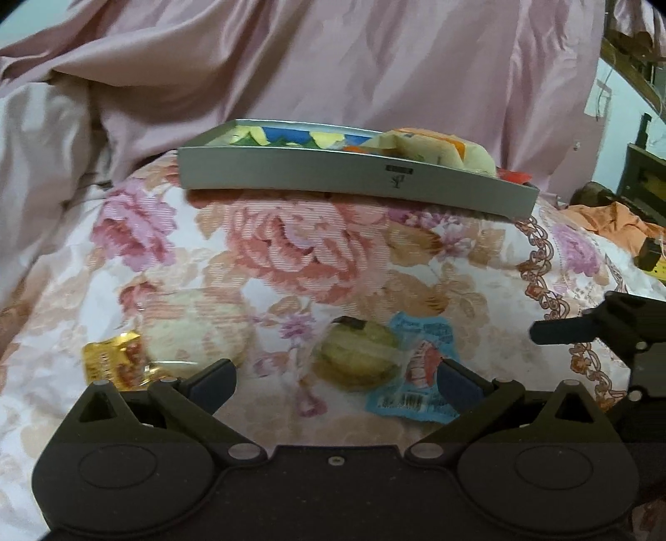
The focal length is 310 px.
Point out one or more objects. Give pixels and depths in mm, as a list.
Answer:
- gold wrapped sweet (113,362): 163 mm

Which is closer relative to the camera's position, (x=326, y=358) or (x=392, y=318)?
(x=326, y=358)

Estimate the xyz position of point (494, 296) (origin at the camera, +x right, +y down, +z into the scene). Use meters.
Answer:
(0.157, 0.010, 0.282)

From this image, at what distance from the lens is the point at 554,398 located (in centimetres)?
7.1

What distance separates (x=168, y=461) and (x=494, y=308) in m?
0.290

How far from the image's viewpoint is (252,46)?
0.338 metres

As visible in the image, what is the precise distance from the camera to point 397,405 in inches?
7.00

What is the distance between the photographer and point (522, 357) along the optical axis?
0.229 meters

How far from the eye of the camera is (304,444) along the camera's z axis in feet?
0.517

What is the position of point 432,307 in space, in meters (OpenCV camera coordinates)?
(0.083, 0.018, 0.262)

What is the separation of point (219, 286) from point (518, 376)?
0.254m

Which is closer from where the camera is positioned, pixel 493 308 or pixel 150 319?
pixel 150 319

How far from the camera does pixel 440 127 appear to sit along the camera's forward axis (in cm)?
54.5

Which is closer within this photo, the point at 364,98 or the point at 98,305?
the point at 98,305

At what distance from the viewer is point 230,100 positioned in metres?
0.383

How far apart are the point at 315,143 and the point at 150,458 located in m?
0.456

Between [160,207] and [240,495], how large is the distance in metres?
0.274

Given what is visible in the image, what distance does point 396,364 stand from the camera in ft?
0.622
